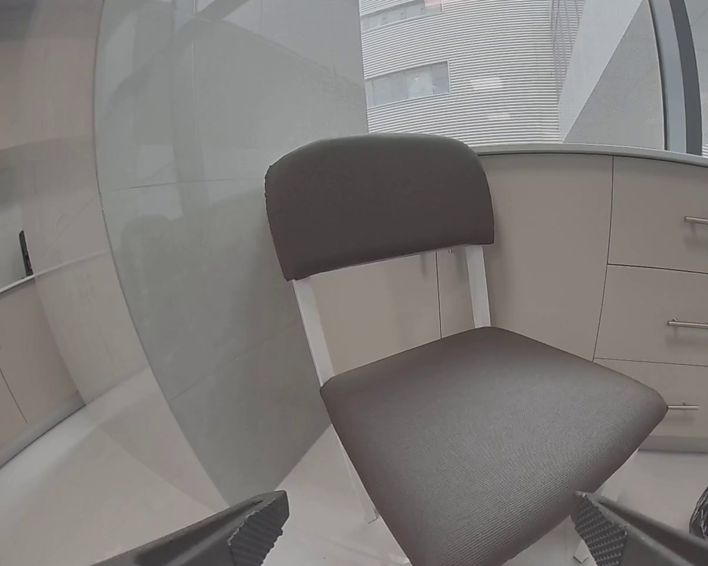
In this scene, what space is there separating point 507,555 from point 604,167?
65.8cm

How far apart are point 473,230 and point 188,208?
1.842 feet

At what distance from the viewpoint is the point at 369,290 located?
79.6cm

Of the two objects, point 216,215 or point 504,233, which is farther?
point 216,215

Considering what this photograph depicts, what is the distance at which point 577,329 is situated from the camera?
554 millimetres

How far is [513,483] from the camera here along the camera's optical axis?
0.20 meters

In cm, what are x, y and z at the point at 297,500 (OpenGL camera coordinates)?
(-18.3, -57.6, -70.5)

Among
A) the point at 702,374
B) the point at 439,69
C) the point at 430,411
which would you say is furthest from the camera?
the point at 439,69

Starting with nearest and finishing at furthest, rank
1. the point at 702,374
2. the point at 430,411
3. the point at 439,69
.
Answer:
1. the point at 430,411
2. the point at 702,374
3. the point at 439,69

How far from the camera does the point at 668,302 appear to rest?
1.409ft

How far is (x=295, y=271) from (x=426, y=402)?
0.26 m

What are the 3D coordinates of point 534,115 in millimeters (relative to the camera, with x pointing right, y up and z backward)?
(680, 718, -1047)

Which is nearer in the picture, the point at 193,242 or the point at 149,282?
the point at 149,282

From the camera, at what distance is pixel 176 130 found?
1.898ft

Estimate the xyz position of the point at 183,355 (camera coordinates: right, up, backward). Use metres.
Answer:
(-0.354, -0.133, -0.592)

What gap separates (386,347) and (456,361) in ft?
1.30

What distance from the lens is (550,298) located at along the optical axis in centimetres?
57.5

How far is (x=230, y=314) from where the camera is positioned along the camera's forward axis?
70.4cm

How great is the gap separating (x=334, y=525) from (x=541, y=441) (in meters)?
0.62

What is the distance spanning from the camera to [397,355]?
1.631 ft

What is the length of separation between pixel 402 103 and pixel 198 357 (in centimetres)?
130.0

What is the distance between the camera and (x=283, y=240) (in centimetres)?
43.7

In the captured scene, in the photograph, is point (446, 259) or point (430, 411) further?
point (446, 259)
